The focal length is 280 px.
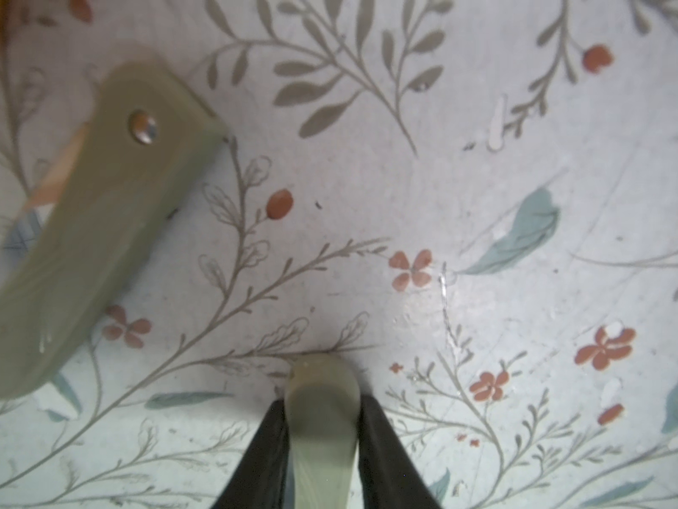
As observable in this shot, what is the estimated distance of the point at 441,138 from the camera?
6.5 cm

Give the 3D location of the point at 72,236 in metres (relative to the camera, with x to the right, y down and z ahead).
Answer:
(-0.066, -0.004, 0.068)

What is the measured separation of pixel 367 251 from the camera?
0.244 ft

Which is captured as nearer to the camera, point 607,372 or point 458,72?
point 458,72

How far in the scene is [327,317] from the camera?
81 millimetres

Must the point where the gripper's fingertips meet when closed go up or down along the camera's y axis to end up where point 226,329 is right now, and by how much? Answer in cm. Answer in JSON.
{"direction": "up", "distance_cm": 3.0}

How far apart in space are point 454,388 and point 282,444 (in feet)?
0.183

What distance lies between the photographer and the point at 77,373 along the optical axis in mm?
87

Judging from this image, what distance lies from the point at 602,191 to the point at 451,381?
0.063 m

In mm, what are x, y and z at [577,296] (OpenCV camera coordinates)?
(66, 11, 82)

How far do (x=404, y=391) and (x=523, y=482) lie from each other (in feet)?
0.223

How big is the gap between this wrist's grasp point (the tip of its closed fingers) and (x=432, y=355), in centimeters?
3.8

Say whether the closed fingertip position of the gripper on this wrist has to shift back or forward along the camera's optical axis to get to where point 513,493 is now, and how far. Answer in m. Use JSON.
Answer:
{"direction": "forward", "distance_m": 0.020}

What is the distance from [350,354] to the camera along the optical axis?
0.086 metres

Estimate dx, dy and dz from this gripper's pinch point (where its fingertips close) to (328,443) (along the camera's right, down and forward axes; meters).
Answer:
(-0.001, 0.007, -0.004)

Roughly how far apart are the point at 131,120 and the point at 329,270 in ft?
0.180

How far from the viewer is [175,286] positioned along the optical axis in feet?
0.250

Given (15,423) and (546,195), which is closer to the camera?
(546,195)

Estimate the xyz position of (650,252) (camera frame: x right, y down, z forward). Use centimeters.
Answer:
(8.1, -0.1, 7.7)

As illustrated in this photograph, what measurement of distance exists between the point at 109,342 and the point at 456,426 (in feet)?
0.374

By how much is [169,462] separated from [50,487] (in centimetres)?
5.2

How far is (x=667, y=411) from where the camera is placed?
0.098m

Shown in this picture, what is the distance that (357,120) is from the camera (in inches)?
2.50

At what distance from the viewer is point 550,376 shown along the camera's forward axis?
93 mm
